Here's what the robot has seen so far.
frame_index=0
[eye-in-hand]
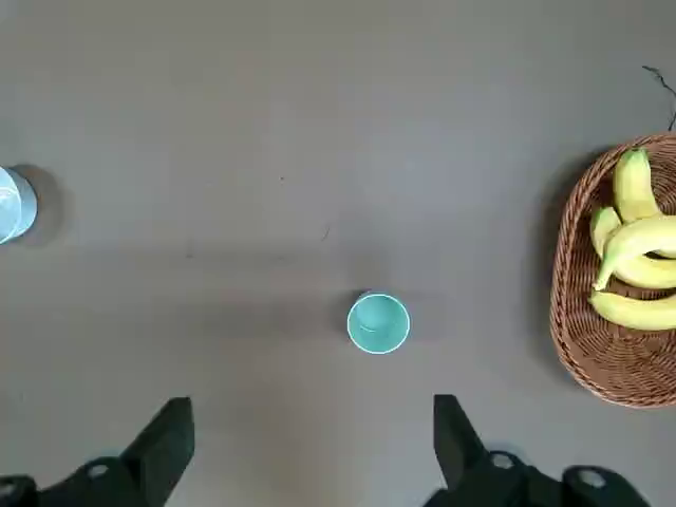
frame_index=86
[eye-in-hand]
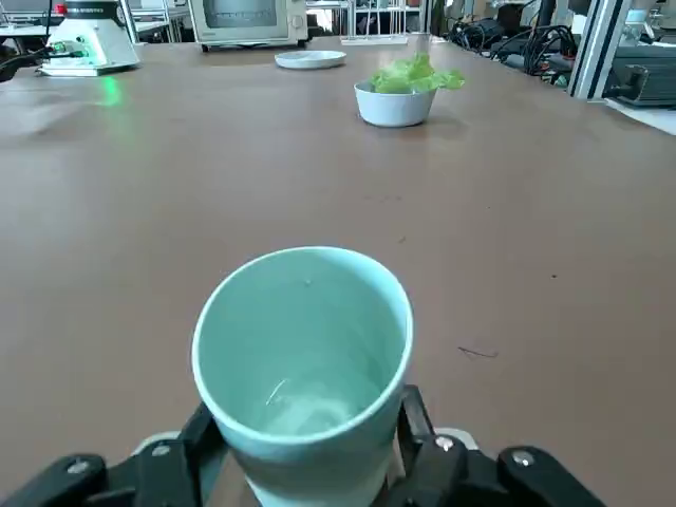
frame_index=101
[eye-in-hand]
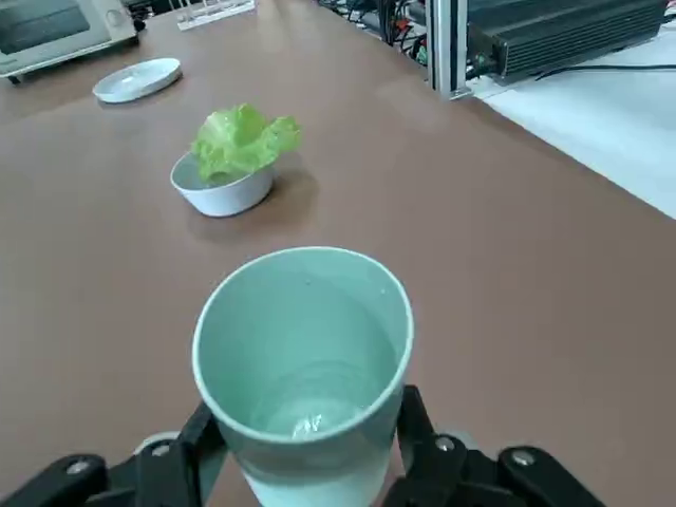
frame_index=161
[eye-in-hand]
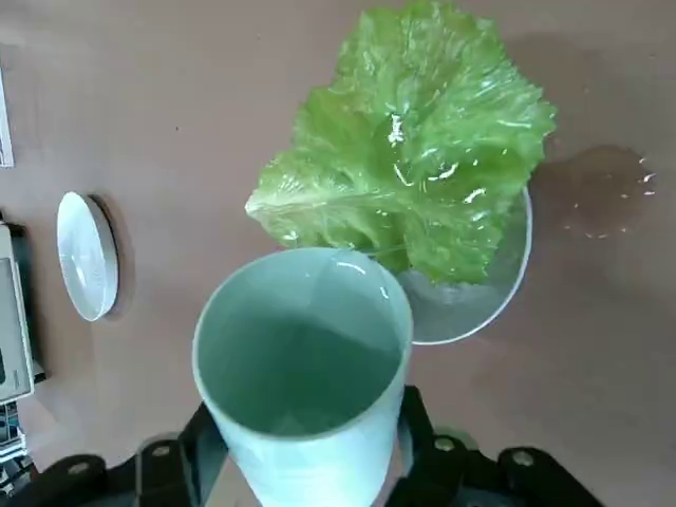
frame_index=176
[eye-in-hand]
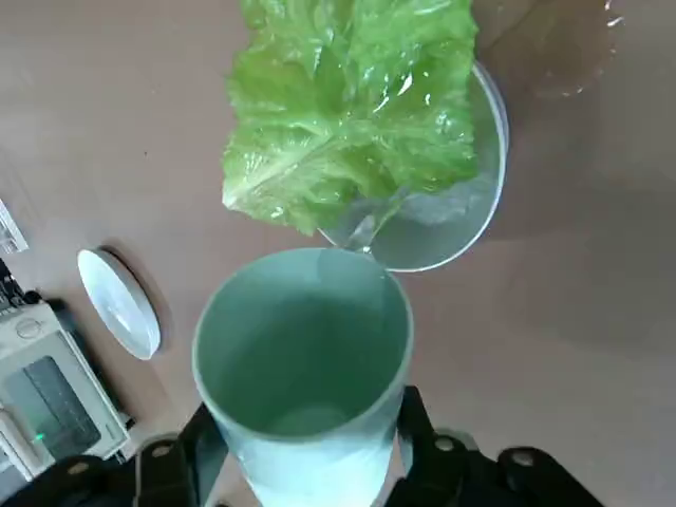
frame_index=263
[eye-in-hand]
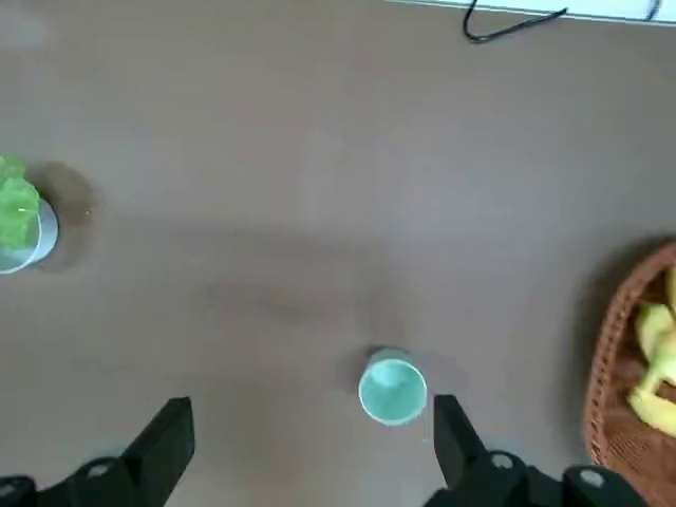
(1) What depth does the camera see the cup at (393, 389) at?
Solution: around 21.1 inches
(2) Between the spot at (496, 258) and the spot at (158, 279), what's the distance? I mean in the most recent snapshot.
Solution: around 18.1 inches
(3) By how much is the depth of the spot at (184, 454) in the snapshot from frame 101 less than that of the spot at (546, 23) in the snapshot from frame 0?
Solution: 17.1 inches
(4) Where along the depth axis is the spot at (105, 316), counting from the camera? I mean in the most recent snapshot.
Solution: around 22.8 inches
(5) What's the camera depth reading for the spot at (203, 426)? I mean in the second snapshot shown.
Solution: around 4.8 inches
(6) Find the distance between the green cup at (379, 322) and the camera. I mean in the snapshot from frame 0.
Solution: around 22.5 inches
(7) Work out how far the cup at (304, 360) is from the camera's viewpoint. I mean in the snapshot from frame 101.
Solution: around 6.8 inches
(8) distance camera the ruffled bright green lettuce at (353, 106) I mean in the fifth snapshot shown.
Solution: around 7.1 inches
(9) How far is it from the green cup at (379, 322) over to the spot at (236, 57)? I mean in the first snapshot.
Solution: around 16.4 inches
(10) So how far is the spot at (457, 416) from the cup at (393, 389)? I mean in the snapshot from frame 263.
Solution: around 17.2 inches
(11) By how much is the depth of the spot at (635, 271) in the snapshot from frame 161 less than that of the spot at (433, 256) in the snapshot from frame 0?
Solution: 15.6 inches
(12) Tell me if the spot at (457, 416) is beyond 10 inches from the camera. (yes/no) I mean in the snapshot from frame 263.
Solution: no
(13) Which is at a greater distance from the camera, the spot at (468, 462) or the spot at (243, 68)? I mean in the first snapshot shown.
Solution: the spot at (243, 68)
